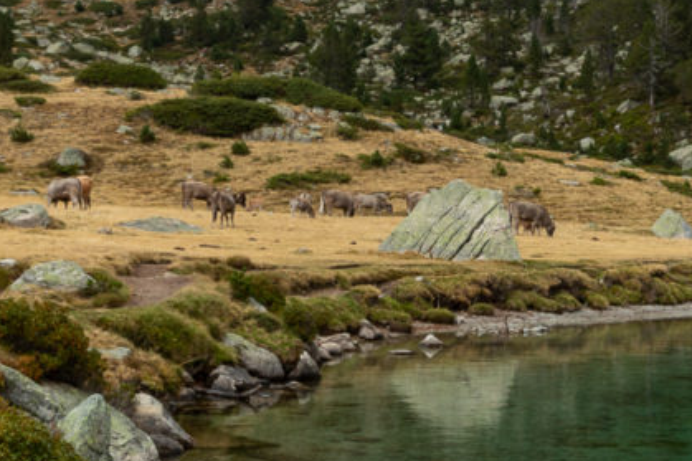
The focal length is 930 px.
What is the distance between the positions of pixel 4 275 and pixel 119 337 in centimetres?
621

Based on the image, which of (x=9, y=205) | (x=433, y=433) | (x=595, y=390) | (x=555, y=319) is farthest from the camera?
(x=9, y=205)

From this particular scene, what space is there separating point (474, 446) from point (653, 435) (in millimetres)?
4219

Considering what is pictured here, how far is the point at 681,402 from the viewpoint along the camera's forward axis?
23.9 meters

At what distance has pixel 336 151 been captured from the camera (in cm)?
6690

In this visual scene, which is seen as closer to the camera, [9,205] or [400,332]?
[400,332]

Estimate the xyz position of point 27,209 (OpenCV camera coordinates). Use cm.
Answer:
(-1420, -110, 4394)

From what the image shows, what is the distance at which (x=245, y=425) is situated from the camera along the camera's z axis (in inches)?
887

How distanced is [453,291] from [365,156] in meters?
28.1

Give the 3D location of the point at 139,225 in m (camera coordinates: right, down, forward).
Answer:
(-9.82, -0.35, 46.61)

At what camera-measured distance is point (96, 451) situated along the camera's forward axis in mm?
15445

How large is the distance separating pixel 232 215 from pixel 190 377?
26.4m

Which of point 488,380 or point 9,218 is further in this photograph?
point 9,218

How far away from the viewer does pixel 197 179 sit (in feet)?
205

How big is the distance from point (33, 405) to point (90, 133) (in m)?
53.8

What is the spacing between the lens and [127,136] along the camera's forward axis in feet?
224

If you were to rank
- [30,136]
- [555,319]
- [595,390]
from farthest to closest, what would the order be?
[30,136]
[555,319]
[595,390]

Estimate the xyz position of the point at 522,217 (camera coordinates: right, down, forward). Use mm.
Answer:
(10491, -793, 54560)

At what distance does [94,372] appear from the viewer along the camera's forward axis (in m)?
20.8

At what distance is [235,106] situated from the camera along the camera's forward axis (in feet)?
232

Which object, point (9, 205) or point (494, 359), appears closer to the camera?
point (494, 359)

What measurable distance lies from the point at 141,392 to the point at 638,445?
1113 centimetres

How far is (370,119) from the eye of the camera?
7356cm
